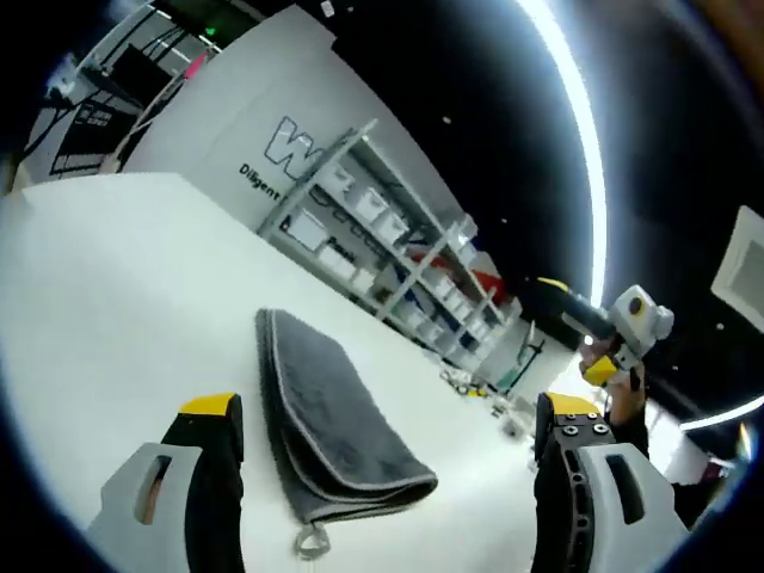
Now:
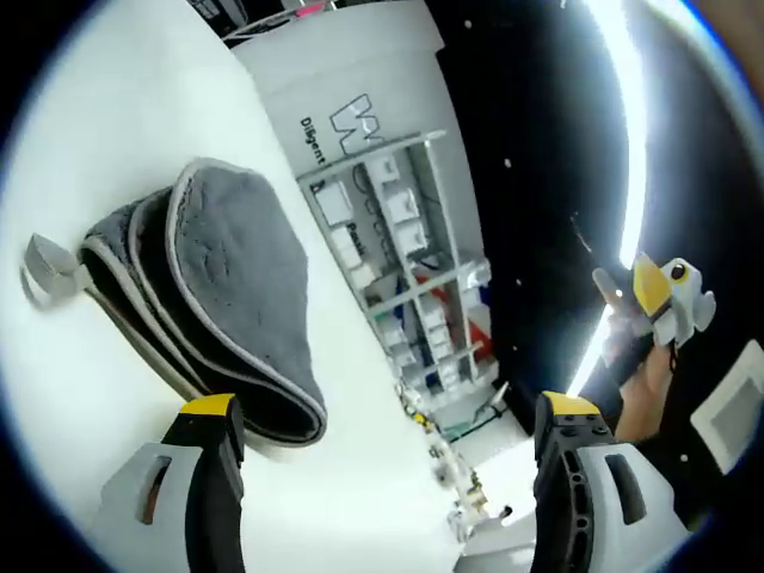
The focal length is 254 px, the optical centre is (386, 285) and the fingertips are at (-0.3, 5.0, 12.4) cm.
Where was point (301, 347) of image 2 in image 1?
[397, 442]
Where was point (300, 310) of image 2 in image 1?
[374, 408]
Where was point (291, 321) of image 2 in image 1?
[380, 426]
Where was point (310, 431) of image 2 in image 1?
[430, 487]
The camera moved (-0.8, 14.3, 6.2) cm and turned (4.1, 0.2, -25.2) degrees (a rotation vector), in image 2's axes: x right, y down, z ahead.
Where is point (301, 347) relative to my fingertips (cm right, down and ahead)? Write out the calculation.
In image 1: (397, 442)
Lens distortion: too large to triangulate
Depth by eye: about 19.5 cm
Right of the camera: about -7.0 cm
Down from the camera: about 5.1 cm
Offset = (right, down, depth) - fingertips = (-7.0, 5.1, 19.5) - (-0.3, 5.0, 12.4) = (-6.7, 0.1, 7.1) cm
If I closed now, would that point be between the fingertips? no
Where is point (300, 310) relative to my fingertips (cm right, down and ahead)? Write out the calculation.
In image 1: (374, 408)
Lens distortion: too large to triangulate
Depth by eye: about 25.3 cm
Right of the camera: about -9.0 cm
Down from the camera: about 2.6 cm
Offset = (right, down, depth) - fingertips = (-9.0, 2.6, 25.3) - (-0.3, 5.0, 12.4) = (-8.7, -2.4, 12.9) cm
If I closed now, would that point be between the fingertips? no
